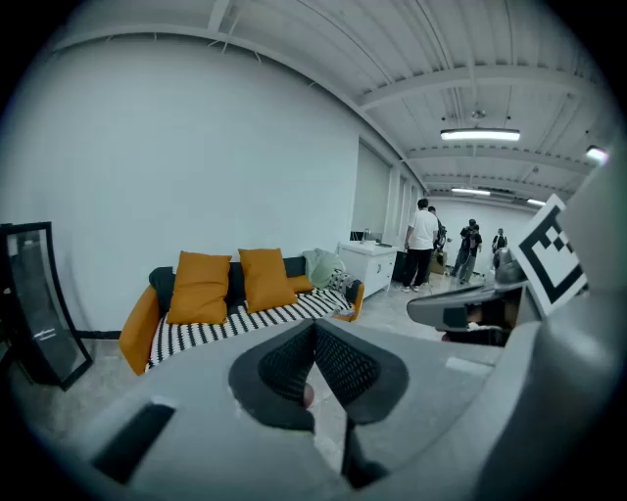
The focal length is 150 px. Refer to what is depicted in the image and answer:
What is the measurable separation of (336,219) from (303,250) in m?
0.618

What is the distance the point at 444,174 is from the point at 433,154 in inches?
64.17

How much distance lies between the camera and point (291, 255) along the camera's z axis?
1.549 metres

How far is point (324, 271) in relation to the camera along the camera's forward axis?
1.506m

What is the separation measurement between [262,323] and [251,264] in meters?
0.459

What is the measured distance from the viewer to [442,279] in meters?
3.141

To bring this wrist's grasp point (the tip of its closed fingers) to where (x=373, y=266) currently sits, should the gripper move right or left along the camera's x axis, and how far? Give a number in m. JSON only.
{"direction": "right", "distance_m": 0.745}

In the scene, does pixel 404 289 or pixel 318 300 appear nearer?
pixel 318 300

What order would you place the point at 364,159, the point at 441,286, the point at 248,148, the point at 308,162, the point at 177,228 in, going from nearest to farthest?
1. the point at 177,228
2. the point at 248,148
3. the point at 308,162
4. the point at 364,159
5. the point at 441,286

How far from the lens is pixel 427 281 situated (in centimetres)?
277.9

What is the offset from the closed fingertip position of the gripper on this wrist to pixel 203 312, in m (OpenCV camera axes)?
(-0.698, 0.346, 0.642)

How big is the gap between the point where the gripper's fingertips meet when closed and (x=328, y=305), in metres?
1.184

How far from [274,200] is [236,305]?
971 millimetres

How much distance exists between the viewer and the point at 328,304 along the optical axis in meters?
1.213

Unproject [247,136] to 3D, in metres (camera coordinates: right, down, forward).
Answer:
(-0.576, -0.973, 1.030)

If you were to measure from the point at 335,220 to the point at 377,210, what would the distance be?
1459 mm

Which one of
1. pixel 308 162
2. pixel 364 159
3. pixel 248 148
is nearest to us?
pixel 248 148

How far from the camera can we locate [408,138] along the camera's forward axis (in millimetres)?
2250

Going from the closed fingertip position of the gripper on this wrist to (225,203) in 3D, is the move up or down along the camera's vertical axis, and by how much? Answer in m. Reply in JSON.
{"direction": "up", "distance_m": 0.425}

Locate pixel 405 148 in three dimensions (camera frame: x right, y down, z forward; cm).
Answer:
(205.6, -228.4, 265.0)

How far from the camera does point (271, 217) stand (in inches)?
52.63

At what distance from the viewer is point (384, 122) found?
6.442ft

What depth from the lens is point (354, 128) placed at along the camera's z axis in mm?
1782

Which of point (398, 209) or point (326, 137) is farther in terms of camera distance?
point (398, 209)

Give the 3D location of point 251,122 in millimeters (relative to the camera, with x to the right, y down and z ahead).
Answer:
(-556, -1119, 1013)

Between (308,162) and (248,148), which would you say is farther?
(308,162)

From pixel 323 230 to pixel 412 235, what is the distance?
182.6cm
